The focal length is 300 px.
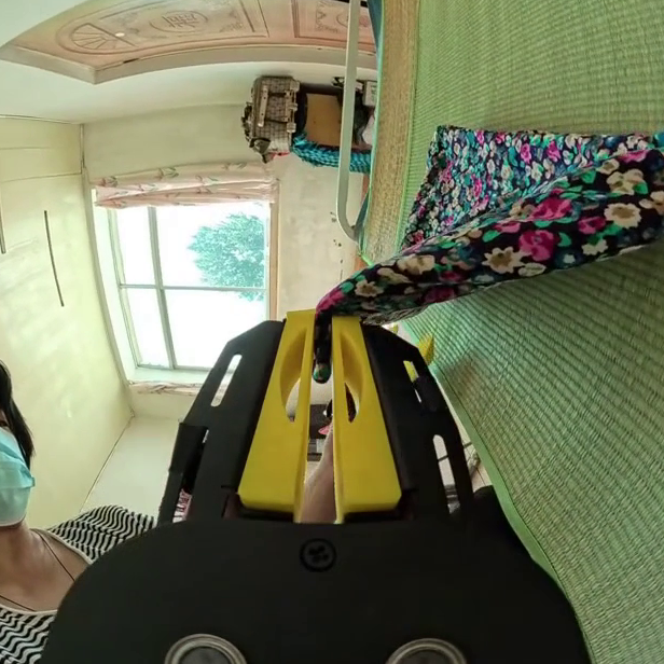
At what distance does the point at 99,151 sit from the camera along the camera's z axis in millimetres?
2308

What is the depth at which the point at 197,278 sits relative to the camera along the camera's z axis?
3.276 m

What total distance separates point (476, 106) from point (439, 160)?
0.104 metres

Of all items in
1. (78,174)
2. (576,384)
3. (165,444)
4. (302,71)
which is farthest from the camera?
(165,444)

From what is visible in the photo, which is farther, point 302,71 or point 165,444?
point 165,444

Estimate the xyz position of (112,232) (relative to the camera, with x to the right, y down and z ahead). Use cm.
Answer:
(-260.5, -117.2, 290.1)

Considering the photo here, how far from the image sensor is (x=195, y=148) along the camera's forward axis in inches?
94.76

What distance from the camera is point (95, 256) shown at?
113.44 inches

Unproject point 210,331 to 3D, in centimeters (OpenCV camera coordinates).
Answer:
(-153.4, -0.1, 363.4)

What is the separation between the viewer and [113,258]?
3061 mm

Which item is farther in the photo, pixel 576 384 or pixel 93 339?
pixel 93 339

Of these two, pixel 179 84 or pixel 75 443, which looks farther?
pixel 75 443

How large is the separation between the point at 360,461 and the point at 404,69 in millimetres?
779

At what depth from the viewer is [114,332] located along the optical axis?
329.9 centimetres

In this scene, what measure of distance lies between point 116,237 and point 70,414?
2.165m

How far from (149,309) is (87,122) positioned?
2.413 metres

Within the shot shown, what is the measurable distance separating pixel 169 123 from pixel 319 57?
1.790m

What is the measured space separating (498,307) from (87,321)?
13.391ft

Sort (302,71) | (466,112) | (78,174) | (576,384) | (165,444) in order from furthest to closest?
(165,444)
(78,174)
(302,71)
(466,112)
(576,384)

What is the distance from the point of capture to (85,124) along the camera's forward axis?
212.1cm

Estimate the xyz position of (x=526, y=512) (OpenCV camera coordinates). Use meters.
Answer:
(0.179, 0.166, 0.216)

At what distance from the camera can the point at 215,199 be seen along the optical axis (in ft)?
8.570

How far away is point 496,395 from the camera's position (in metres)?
0.289
